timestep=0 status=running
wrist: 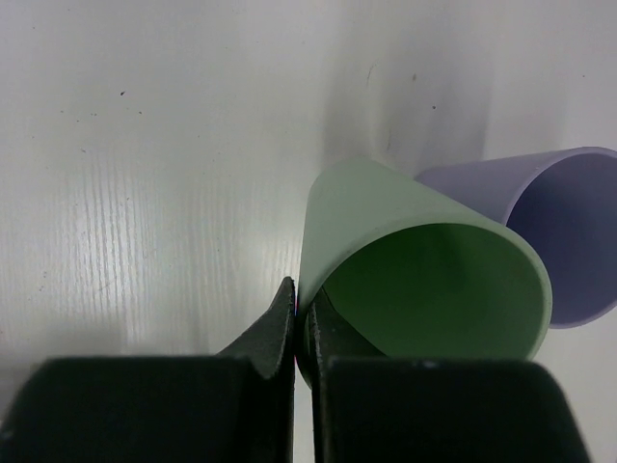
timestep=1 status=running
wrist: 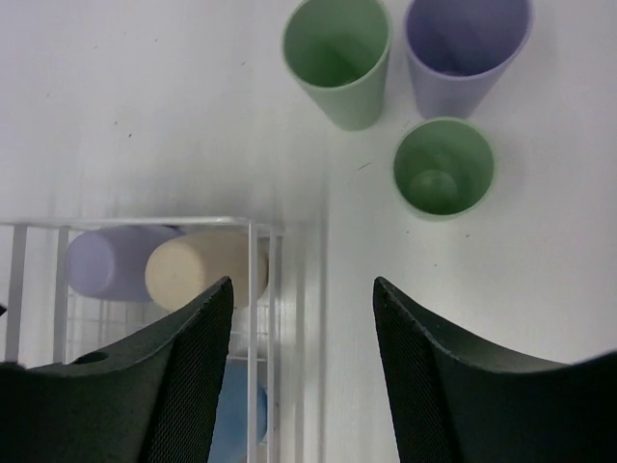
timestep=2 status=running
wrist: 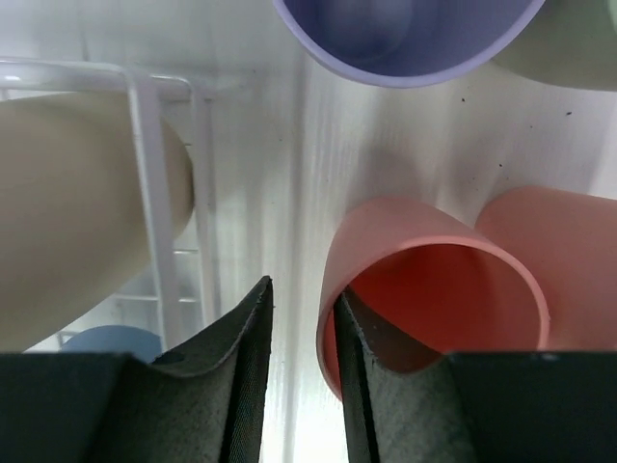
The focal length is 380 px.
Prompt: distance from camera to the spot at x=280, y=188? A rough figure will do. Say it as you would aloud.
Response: Twenty-two centimetres

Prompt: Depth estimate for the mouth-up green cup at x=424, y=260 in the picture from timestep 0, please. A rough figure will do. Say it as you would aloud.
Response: Twenty centimetres

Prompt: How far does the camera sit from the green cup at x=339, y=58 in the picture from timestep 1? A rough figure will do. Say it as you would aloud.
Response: Thirty-eight centimetres

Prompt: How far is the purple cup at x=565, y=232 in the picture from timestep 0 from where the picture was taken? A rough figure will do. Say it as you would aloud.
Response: Twenty-two centimetres

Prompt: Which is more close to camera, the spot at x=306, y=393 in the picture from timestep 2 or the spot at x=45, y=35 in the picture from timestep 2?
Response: The spot at x=45, y=35 in the picture from timestep 2

